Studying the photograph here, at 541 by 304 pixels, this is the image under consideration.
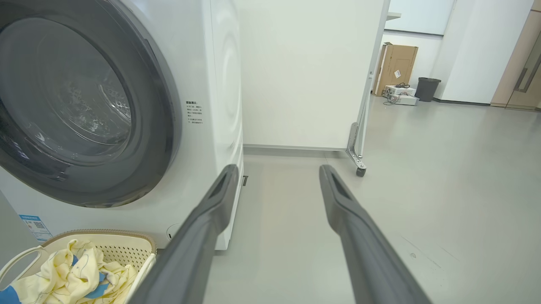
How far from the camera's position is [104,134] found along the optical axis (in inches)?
18.53

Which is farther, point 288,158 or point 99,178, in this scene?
point 288,158

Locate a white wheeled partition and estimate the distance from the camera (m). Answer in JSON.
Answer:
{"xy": [304, 71], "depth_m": 0.928}

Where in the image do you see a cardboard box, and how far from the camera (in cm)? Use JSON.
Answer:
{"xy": [395, 68], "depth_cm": 263.8}

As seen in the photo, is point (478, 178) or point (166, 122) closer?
point (166, 122)

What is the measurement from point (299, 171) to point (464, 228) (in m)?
0.692

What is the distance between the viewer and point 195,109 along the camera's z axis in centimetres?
39.9

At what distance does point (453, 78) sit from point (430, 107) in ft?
1.625

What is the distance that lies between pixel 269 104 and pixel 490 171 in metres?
1.308

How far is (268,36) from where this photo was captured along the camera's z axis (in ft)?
2.819

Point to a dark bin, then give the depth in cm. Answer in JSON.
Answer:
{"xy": [427, 88], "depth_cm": 249.8}

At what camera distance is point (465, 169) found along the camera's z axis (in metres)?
1.124

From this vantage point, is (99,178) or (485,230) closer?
(99,178)

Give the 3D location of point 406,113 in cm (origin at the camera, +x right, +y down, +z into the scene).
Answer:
(140.4, -54.3, 206.4)

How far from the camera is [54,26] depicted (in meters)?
0.336

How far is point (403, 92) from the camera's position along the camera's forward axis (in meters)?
2.512

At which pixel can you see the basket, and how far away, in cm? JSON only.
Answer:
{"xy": [143, 243], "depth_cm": 50.7}

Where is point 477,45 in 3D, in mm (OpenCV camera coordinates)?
(2341, -1355, 2155)

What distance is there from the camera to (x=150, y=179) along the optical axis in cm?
42.4

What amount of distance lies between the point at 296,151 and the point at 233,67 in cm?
73.8

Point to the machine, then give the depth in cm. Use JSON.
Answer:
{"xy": [220, 84], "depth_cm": 45.0}

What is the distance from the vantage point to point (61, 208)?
20.46 inches
